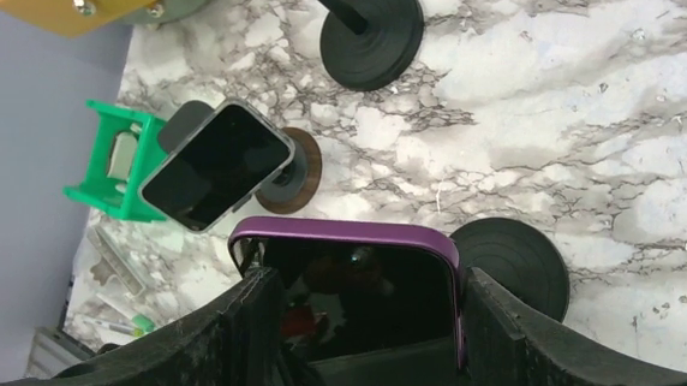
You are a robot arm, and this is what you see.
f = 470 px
From the jaws, how far left or right is the phone stand at (286, 193)? I need it in meters.
Answer: left: 0.099 m
Is the purple-cased phone at (257, 226) leftward or rightward of the gripper?
Answer: left
Are my fingertips within 0.03 m of the purple phone at (388, 274)? Reply YES or NO.
Answer: YES
The phone stand at (286, 193): still ahead of the fingertips after they advance 0.1 m in the direction they face? Reply YES or NO.
Answer: YES
Estimate how far from the lens the purple-cased phone at (257, 226) is. I need it in meters.
Answer: about 0.143 m
